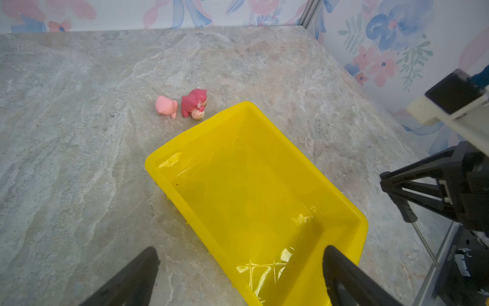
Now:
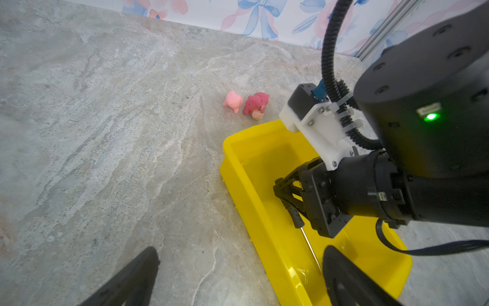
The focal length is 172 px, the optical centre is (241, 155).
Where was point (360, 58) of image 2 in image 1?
[303, 25]
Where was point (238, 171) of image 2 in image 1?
[166, 191]
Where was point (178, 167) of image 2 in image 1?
[112, 199]
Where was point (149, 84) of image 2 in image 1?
[60, 113]
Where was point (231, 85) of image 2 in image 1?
[164, 88]
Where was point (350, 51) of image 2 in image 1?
[293, 20]
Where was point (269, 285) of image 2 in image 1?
[237, 292]
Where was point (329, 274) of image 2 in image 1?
on the gripper
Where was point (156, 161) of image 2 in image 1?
[83, 201]
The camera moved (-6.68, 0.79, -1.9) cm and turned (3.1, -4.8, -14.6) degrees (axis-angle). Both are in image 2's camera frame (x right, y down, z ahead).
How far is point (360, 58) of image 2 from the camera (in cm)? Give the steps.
Match in image 1: (303, 25)
Lens distortion: small, but non-square pixels can throw off triangulation
Depth ≈ 71.6 cm
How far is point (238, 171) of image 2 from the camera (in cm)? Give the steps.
Match in image 1: (166, 191)
Lens distortion: small
Corrected for the turn = (166, 191) rotated by (-3.1, 4.8, 14.6) degrees = (174, 181)
Disparity in x = 174 - 238 = -64 px
Pixels from centre = 174 - 241 = -67 px
Depth = (focal length × move right - pixels from centre × move ahead) / disparity = (172 × (-6.68) - (-67) × (-1.9)) / (-64) = (-1148.96 - 127.3) / (-64) = -1276.26 / (-64) = 19.9 cm
